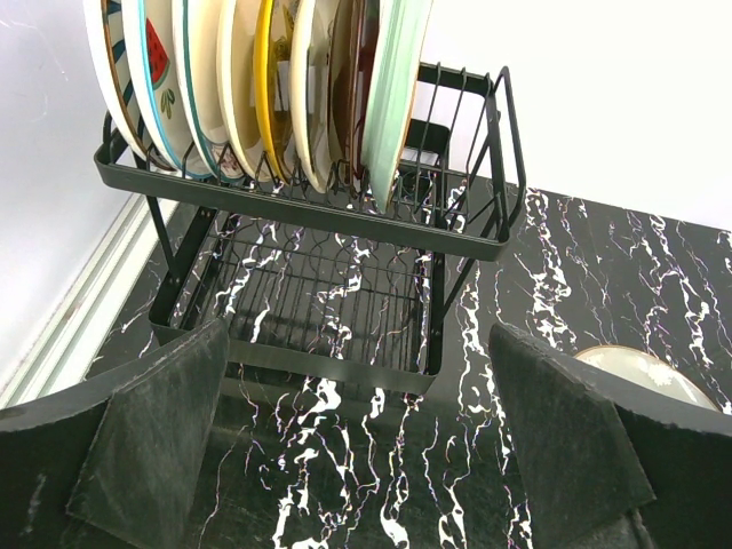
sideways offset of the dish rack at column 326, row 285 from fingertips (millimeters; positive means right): -50
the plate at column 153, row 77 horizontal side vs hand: left
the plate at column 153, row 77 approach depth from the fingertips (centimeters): 15.1
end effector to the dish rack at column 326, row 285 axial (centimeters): 26.5
